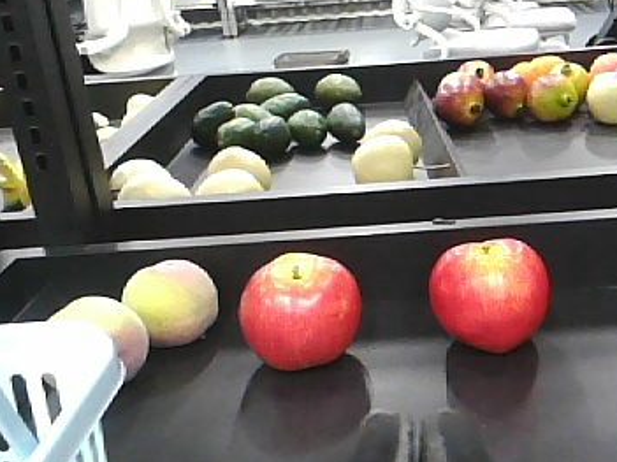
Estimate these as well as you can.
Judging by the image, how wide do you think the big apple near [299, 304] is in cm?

9.6 centimetres

